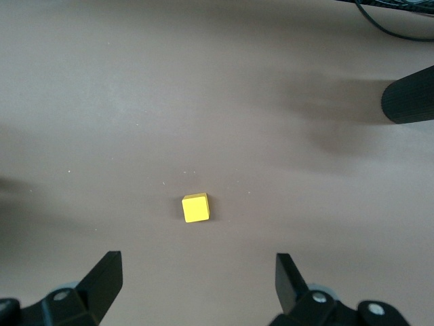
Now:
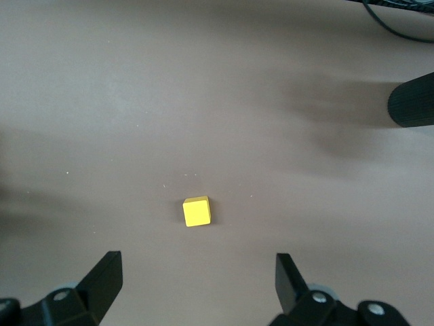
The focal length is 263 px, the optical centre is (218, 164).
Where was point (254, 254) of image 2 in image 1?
[253, 250]
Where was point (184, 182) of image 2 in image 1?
[183, 179]
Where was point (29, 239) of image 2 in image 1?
[31, 237]
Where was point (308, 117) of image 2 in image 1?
[304, 114]
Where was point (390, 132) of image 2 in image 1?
[384, 128]
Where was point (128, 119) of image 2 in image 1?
[128, 118]
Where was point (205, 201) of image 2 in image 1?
[204, 197]
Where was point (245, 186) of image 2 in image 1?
[243, 183]
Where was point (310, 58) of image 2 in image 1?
[305, 57]
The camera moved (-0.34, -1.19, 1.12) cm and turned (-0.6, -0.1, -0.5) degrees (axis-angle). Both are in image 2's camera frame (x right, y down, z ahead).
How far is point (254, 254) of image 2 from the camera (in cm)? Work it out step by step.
In image 1: (253, 250)
Lens distortion: small
Corrected for the turn = (253, 250) rotated by (0.6, 0.1, 0.5) degrees = (253, 247)
Disparity in y = 247 - 254 = -7 px, too small to triangulate
Depth ≈ 58.6 cm
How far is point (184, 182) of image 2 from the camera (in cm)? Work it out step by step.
In image 1: (183, 179)
Lens distortion: small
Corrected for the turn = (183, 179) rotated by (0.6, 0.1, 0.5) degrees = (183, 176)
Disparity in y = 176 - 182 = -6 px, too small to triangulate
Depth ≈ 57.9 cm
